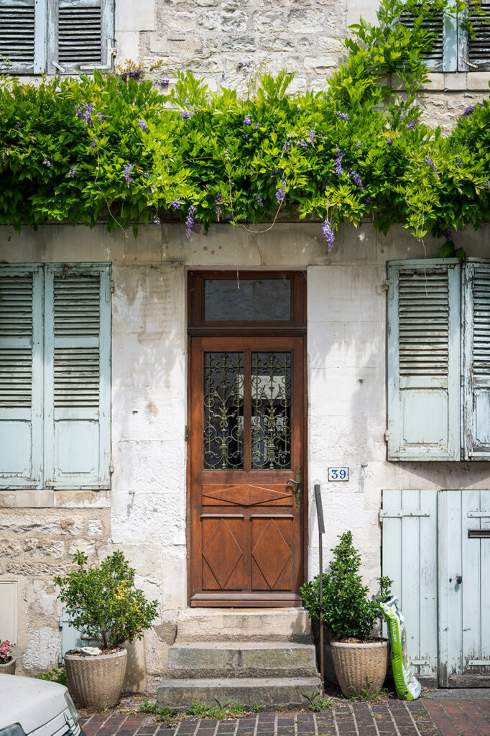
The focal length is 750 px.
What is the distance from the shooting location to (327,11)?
6.43m

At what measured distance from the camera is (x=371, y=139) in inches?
234

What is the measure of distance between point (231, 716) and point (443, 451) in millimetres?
2681

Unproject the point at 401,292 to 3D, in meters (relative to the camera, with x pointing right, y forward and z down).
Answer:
(1.34, 6.38, -0.65)

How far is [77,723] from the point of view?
4102mm

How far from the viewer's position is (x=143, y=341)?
21.0ft

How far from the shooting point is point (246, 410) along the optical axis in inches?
260

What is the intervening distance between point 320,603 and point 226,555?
994mm

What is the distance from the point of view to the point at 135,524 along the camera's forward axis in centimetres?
631

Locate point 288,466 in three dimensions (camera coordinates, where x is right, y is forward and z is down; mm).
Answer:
(383, 6586, 864)

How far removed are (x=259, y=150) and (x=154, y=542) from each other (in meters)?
3.32

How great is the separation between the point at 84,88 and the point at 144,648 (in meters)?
4.60

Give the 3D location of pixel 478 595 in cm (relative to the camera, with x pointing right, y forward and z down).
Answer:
(194, 621, 189)

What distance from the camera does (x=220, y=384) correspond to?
664 cm

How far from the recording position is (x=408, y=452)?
6.27m

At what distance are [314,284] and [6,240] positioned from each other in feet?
8.83

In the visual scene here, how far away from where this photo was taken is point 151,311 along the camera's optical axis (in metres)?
6.41

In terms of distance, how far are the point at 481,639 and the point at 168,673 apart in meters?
2.57
